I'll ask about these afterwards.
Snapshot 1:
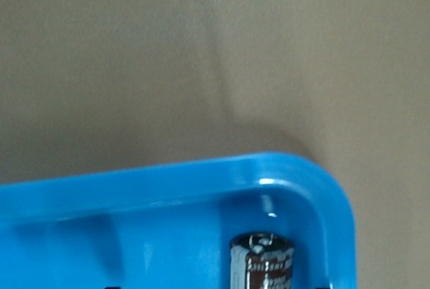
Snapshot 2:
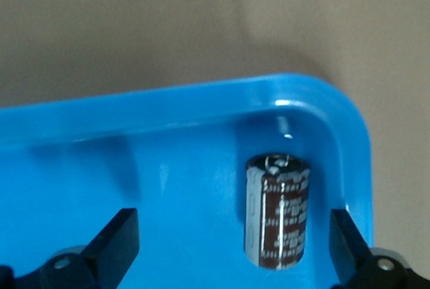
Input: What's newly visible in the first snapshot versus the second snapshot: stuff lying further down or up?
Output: Up
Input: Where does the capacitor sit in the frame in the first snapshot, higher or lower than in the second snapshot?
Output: Lower
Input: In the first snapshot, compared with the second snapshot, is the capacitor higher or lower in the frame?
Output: Lower
